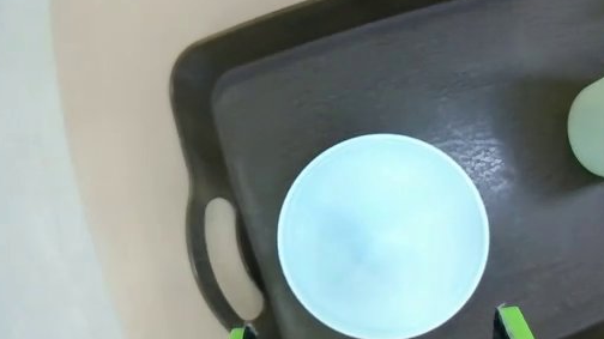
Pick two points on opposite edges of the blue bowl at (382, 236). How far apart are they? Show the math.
Real span ≈ 12.0 cm
Edges: (277, 238), (489, 238)
Span in pixels = 489 - 277 = 212 px
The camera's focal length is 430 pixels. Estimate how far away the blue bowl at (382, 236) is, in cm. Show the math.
Depth = focal length × real span / span in pixels = 430 × 12.0 / 212 = 24.3 cm
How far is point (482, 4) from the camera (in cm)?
28.1
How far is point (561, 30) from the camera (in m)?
0.284
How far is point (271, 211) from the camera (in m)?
0.282
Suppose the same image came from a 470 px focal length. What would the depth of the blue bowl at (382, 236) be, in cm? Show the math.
Depth = focal length × real span / span in pixels = 470 × 12.0 / 212 = 26.6 cm
